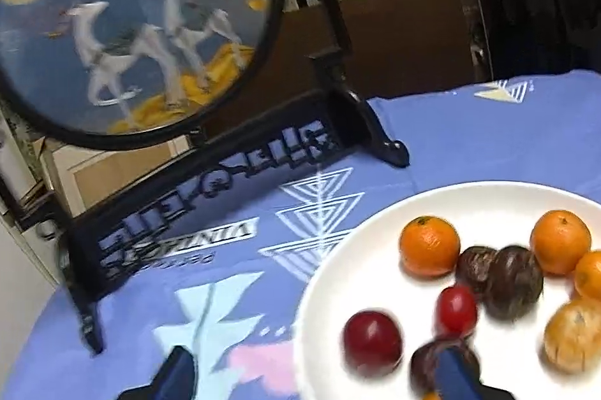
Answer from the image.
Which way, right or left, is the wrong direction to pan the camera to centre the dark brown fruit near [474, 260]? left
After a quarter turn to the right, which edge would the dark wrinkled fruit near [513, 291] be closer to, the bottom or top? bottom
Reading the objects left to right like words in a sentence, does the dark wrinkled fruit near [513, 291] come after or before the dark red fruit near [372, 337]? after
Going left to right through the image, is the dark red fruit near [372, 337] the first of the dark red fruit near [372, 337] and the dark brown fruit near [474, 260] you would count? yes
